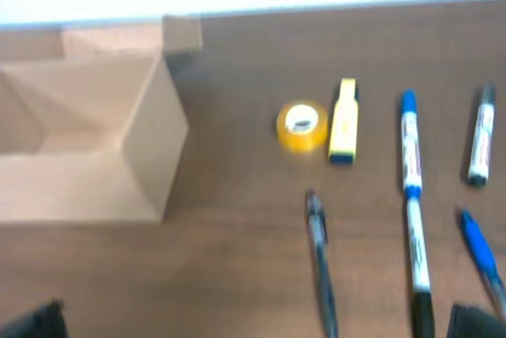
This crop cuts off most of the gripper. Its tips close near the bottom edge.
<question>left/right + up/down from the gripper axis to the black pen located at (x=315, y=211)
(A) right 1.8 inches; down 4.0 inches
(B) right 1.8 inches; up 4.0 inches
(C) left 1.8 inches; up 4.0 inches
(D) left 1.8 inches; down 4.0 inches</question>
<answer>(A) right 1.8 inches; down 4.0 inches</answer>
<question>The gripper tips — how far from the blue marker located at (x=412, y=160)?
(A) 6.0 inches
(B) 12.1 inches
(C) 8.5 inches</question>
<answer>(B) 12.1 inches</answer>
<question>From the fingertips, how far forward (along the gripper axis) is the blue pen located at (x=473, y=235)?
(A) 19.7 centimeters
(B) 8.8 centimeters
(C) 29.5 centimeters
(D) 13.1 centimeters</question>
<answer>(A) 19.7 centimeters</answer>
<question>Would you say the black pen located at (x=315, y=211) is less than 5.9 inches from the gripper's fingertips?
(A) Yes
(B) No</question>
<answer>(B) No</answer>
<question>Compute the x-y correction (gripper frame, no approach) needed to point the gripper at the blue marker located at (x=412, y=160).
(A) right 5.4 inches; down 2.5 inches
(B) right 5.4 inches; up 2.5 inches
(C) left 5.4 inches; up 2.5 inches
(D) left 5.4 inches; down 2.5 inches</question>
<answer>(A) right 5.4 inches; down 2.5 inches</answer>
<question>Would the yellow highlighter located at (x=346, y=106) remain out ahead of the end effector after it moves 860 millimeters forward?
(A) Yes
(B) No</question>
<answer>(B) No</answer>
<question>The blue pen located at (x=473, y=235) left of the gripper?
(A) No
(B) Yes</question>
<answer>(A) No</answer>
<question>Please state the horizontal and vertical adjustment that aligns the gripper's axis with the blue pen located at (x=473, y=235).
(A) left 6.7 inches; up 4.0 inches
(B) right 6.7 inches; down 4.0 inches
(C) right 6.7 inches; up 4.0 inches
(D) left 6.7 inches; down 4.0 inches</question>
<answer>(B) right 6.7 inches; down 4.0 inches</answer>
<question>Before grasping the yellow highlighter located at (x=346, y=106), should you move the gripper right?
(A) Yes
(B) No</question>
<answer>(A) Yes</answer>
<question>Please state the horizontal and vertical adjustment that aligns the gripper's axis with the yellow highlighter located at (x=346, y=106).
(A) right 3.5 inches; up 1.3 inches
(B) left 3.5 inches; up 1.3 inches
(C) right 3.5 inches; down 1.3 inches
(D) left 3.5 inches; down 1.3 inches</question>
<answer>(C) right 3.5 inches; down 1.3 inches</answer>
